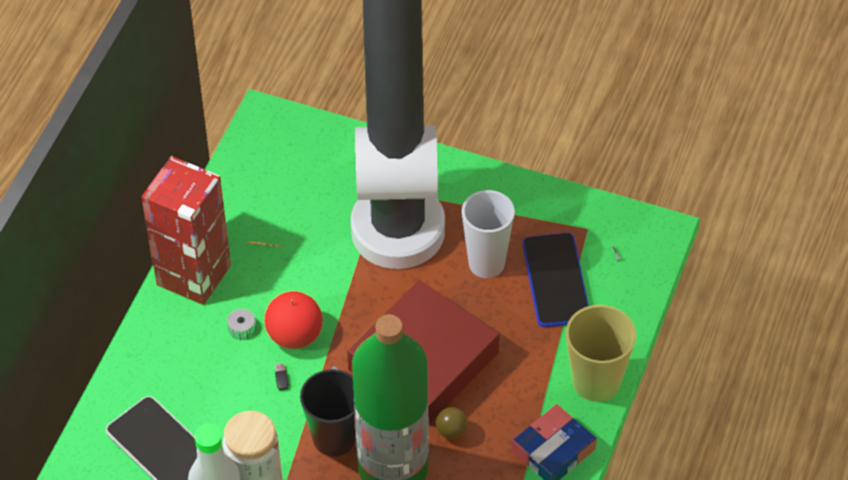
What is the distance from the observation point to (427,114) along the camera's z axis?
4.53 m

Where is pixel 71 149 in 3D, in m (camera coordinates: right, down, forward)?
(-0.441, -0.113, 3.007)

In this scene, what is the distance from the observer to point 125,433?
301.5cm

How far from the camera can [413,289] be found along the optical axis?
121.89 inches

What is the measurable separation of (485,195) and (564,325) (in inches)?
7.76

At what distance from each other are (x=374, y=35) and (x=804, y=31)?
189.1cm

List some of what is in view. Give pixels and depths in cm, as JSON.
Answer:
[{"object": "cup", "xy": [330, 411], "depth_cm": 301.5}]

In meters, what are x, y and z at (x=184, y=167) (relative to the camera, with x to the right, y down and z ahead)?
(-0.302, -0.091, 3.031)

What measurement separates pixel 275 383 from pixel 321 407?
0.09m

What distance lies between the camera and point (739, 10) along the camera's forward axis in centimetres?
468.0

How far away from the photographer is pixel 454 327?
10.041ft

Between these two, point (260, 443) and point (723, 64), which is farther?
point (723, 64)

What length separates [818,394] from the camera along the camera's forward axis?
4.15 m

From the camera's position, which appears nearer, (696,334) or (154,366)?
(154,366)

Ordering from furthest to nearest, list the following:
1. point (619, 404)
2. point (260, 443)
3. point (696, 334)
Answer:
1. point (696, 334)
2. point (619, 404)
3. point (260, 443)

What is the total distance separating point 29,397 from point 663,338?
1449 mm

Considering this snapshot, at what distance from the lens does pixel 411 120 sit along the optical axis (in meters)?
3.01

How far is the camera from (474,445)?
3009 millimetres
